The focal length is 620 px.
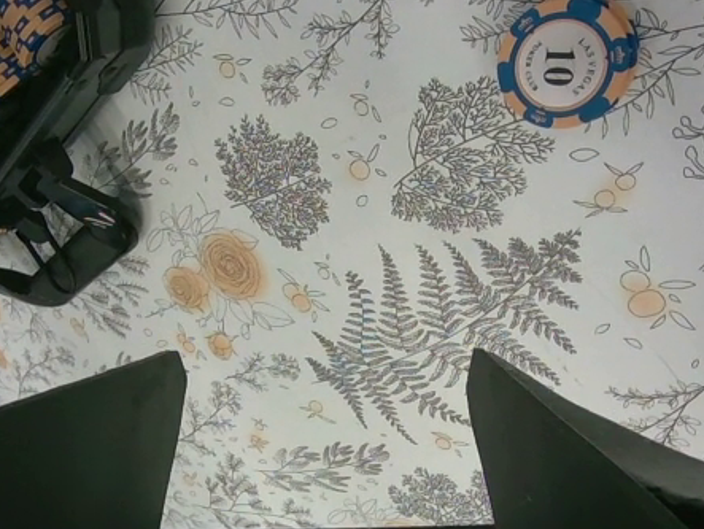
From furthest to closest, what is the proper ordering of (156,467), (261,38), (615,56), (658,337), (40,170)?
(40,170)
(261,38)
(658,337)
(615,56)
(156,467)

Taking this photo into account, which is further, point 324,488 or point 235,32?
point 324,488

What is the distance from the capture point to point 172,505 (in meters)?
0.470

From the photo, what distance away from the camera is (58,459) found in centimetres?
8.2

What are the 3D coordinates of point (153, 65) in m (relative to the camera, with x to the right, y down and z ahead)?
(-0.091, -0.091, 0.287)

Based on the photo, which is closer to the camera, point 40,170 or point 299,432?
point 40,170

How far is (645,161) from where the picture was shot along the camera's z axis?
0.692ft

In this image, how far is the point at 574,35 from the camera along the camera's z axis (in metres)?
0.195

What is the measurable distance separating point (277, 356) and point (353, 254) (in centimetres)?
8.7

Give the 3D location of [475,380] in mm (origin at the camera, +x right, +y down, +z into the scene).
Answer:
(28, 27, 142)

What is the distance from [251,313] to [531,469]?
0.797ft

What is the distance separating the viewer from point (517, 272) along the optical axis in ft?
0.820

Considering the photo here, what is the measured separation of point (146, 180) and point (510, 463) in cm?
26.1

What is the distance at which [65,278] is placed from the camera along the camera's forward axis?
0.354m

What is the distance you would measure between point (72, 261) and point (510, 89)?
25.6 centimetres

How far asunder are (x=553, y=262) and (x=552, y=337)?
0.034m

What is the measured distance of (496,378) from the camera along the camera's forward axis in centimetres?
12.5

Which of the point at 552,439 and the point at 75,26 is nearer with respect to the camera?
the point at 552,439

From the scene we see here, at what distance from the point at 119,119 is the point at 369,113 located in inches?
5.46

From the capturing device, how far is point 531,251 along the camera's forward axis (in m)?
0.243

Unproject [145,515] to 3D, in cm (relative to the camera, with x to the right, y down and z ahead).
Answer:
(-3.9, 4.8, 11.4)

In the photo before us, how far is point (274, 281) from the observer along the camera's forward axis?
0.313 metres

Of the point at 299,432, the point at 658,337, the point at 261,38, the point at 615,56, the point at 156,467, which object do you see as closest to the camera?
the point at 156,467
